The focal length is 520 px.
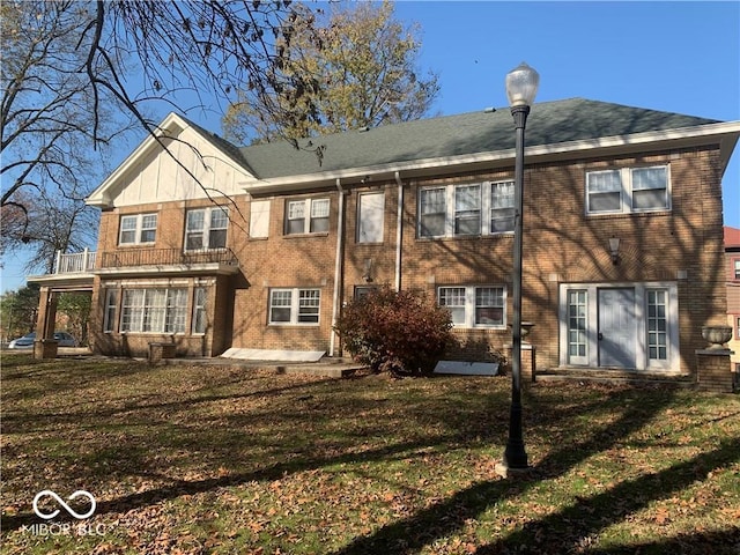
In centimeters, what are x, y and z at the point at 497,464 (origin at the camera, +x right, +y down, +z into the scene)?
(150, 219, 614)

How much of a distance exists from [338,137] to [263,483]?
55.4 feet

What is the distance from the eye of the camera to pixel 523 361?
12.0m

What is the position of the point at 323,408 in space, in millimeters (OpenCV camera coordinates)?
(-871, 2441, 9758)

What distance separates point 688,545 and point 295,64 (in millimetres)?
5581

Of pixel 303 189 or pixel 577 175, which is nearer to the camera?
pixel 577 175

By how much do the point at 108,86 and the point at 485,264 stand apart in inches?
463

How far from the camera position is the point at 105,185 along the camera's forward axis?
71.3 feet

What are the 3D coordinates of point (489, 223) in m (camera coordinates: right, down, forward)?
(3.47, -1.56, 15.23)

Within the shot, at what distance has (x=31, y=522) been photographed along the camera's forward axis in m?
5.43

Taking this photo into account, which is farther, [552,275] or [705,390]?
[552,275]

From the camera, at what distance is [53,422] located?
9578mm

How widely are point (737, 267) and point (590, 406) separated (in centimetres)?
3511

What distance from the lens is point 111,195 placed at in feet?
72.3

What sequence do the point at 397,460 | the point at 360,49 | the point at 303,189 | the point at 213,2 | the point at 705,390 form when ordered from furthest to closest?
1. the point at 360,49
2. the point at 303,189
3. the point at 705,390
4. the point at 397,460
5. the point at 213,2

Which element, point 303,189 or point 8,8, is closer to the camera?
point 8,8

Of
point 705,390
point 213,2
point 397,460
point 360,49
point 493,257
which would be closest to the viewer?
point 213,2

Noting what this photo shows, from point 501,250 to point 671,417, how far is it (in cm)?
730

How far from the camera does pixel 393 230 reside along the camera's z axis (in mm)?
16500

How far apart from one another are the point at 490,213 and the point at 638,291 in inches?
175

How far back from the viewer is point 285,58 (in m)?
5.26

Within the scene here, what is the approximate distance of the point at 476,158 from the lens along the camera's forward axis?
14945 millimetres

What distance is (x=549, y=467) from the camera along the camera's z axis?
611cm
